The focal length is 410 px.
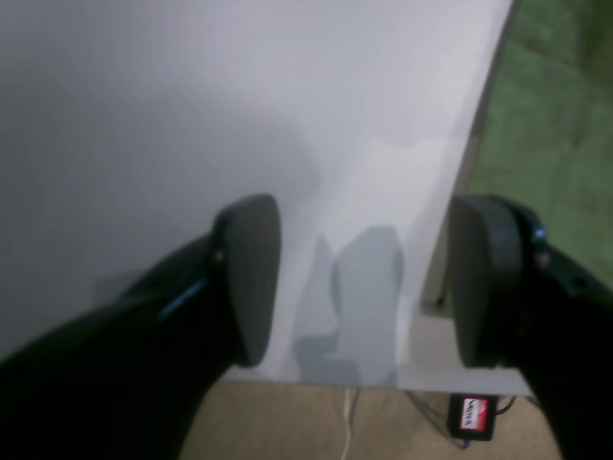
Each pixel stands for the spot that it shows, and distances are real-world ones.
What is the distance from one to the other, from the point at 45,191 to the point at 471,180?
16.0 cm

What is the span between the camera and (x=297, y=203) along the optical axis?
0.518 feet

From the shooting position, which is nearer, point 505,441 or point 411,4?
point 411,4

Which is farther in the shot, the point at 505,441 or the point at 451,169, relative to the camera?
the point at 505,441

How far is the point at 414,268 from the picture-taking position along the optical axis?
15.6cm

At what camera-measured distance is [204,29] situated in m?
0.152

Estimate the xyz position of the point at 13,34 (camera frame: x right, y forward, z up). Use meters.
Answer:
(-0.101, 0.160, 0.068)

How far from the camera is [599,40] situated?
135 mm

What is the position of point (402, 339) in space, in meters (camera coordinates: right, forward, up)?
(0.040, 0.161, -0.045)

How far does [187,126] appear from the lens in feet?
0.520

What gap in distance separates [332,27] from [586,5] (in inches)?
3.67

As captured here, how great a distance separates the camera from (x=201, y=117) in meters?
0.157

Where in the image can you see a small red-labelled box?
(473, 415)

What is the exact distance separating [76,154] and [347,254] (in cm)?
10.7

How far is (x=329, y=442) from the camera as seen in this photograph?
81.2 cm

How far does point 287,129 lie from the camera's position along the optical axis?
15.4 centimetres

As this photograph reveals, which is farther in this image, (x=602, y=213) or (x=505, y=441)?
(x=505, y=441)

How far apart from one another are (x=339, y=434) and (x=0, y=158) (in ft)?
2.613
